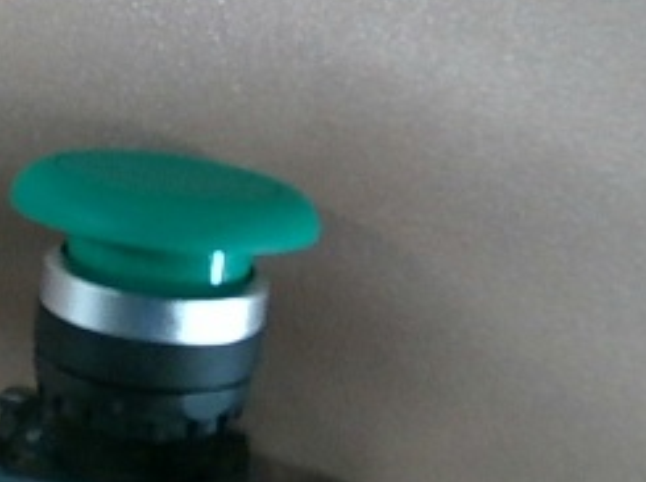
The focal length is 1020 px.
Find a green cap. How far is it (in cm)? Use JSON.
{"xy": [151, 222], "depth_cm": 11.9}
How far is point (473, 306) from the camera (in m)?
0.148
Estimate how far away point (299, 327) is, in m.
0.149
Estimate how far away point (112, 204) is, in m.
0.119
